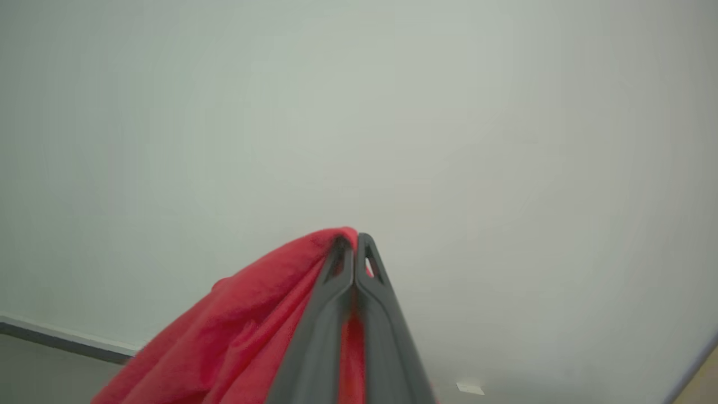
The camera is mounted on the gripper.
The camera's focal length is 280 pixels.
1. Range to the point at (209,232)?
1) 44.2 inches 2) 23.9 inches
2
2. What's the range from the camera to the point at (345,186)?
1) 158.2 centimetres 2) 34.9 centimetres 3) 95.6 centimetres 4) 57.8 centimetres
4
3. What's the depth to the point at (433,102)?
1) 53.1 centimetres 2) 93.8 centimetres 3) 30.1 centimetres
1
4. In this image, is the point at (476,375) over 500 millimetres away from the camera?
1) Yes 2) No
1
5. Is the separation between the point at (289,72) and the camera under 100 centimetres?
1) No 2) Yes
2
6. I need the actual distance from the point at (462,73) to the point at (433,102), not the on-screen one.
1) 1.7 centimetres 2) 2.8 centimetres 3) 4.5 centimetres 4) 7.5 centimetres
4
